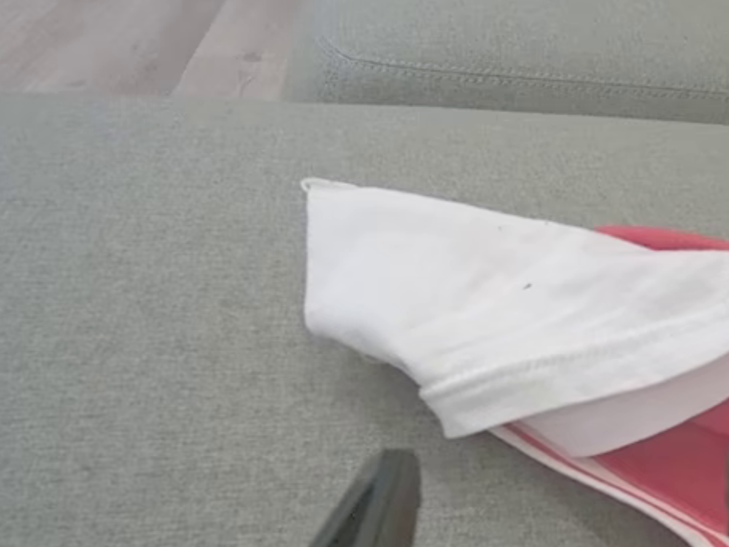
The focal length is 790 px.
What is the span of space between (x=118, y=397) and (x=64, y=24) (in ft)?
5.235

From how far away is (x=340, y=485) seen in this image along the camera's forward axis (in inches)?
8.17

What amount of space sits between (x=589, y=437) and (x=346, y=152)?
21.8 centimetres

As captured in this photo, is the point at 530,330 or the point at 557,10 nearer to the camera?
the point at 530,330

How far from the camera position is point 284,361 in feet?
0.812

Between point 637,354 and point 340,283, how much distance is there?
0.091 metres

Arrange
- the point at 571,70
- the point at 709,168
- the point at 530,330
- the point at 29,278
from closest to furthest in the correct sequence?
the point at 530,330
the point at 29,278
the point at 709,168
the point at 571,70

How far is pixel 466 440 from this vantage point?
0.709 feet

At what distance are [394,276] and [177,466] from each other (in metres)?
0.076

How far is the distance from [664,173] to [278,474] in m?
0.239

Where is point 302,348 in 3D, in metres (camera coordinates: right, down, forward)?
(-0.018, 0.023, 0.252)

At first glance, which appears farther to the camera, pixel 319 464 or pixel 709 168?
pixel 709 168

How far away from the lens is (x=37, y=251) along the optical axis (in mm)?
308

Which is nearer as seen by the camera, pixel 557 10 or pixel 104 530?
pixel 104 530

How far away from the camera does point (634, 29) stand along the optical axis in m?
0.640

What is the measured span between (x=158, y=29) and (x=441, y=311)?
5.211 ft

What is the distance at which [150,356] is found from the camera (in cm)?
25.4

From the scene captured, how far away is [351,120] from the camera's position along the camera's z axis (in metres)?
0.415

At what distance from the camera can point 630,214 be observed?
316mm

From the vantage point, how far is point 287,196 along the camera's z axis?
337 millimetres

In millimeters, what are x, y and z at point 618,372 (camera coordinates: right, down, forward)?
(59, 23, 178)

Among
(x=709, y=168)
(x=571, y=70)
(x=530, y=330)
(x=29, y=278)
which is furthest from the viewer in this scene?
(x=571, y=70)

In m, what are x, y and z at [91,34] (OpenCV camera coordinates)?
(-0.488, -0.439, 1.642)
